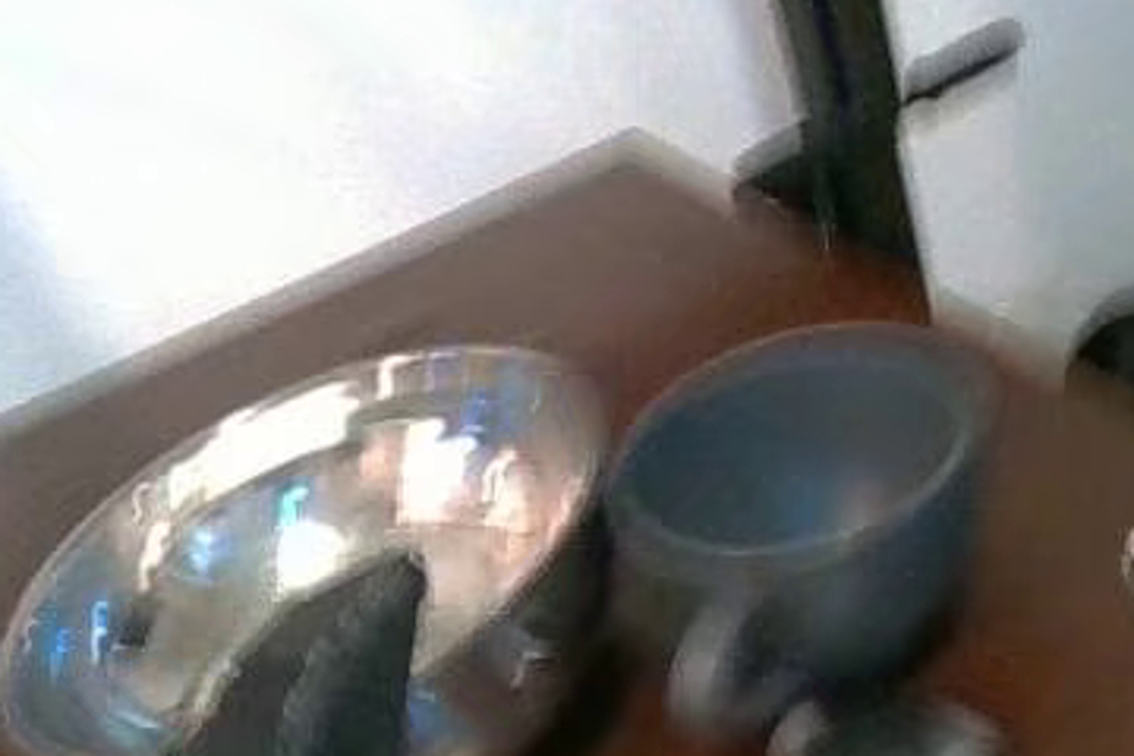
Exceeds 66 mm in width: the dark cup at (792, 502)?
a) Yes b) No
a
Measure the shiny metal bowl at (455, 455) to the dark cup at (792, 502), straight line.
a) 99 mm b) 44 mm c) 66 mm
a
